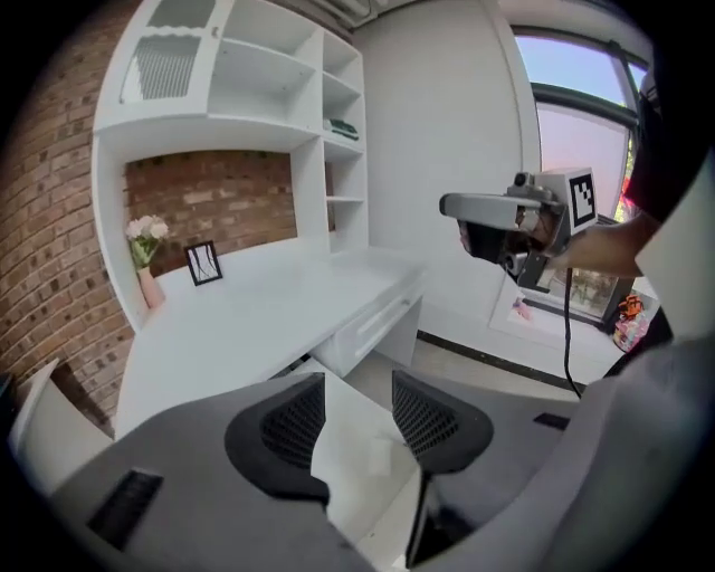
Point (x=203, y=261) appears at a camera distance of 50.1 cm.
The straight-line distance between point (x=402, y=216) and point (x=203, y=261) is 110.4 cm.
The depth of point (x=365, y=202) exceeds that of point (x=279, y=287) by 38.8 cm.
